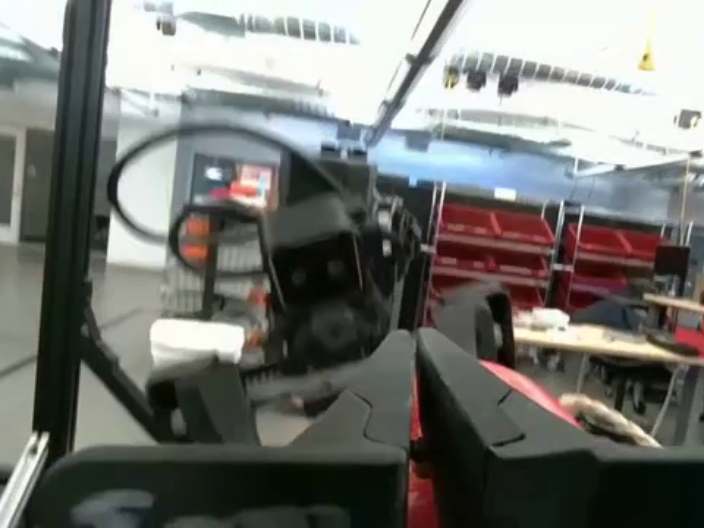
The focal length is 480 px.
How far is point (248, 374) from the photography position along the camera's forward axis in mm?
234

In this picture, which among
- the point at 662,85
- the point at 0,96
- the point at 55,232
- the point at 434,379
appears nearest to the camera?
the point at 434,379

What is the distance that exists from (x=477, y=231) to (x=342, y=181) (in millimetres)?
4101

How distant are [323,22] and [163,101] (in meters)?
2.036

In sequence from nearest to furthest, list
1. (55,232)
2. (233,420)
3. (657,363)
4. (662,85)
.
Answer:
(233,420)
(55,232)
(657,363)
(662,85)

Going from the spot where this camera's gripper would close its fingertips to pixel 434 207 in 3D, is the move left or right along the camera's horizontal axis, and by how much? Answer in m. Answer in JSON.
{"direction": "right", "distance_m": 0.730}

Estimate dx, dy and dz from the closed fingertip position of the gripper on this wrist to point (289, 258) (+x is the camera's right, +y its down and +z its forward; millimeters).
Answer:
(-43, -22, 121)

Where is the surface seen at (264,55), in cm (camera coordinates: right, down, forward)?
(-77.0, -184.9, 421.4)

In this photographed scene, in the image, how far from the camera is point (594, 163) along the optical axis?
4.742 metres

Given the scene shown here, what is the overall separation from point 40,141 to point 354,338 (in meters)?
5.528

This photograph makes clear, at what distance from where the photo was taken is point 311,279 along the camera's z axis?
0.783ft

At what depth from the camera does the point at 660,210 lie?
15.408 feet

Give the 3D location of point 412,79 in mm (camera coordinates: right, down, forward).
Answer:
(429, -1289, 3314)

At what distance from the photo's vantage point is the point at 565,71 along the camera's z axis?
3956 millimetres

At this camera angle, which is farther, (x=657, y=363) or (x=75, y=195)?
(x=657, y=363)

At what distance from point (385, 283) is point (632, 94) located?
4787 mm

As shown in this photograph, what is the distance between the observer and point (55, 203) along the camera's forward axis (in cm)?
52.7

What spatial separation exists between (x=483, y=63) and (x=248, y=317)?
2979 millimetres

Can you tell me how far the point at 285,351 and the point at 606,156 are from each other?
532.2 cm

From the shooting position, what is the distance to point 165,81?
4735mm

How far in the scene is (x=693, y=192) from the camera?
4.681 m

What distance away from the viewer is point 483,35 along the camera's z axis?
3718 millimetres

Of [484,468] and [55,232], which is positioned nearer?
[484,468]

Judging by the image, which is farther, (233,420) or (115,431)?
(115,431)

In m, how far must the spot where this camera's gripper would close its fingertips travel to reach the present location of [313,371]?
0.138

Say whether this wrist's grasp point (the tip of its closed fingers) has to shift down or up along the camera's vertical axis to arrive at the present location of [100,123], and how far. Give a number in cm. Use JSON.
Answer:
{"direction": "up", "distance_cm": 17.7}

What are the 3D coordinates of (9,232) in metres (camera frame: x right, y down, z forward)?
(-3.409, -0.313, 4.769)
